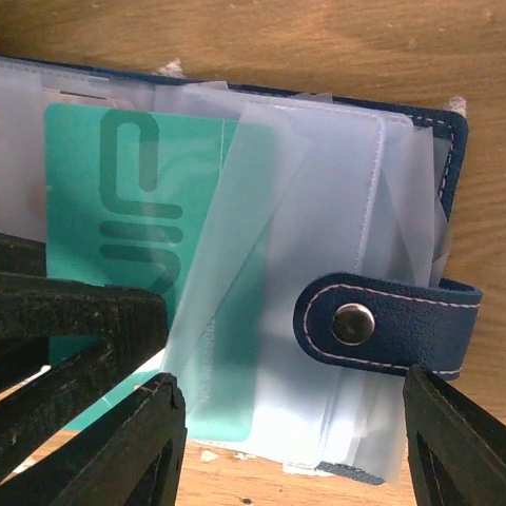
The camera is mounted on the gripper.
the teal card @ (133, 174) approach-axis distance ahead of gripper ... 1.0 inches
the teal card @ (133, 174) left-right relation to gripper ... left
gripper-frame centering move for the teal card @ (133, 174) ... left by 1.5 inches; up by 1.8 inches
